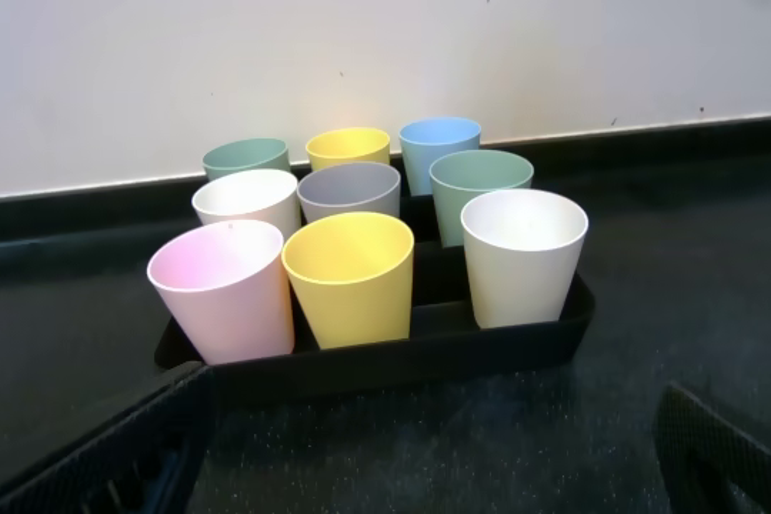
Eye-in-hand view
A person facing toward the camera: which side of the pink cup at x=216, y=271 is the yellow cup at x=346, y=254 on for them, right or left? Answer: left
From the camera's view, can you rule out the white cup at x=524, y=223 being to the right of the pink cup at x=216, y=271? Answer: no
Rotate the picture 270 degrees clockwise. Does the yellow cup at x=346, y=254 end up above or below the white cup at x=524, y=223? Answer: below
